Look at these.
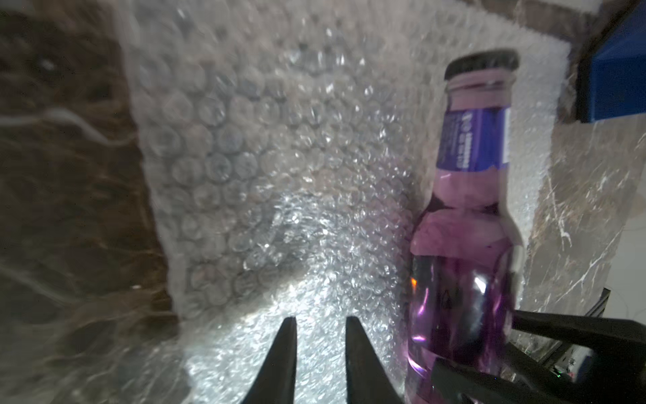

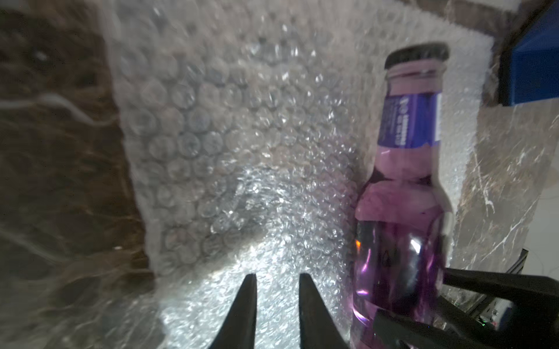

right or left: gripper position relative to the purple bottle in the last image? Left
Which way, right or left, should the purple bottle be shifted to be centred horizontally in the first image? Left
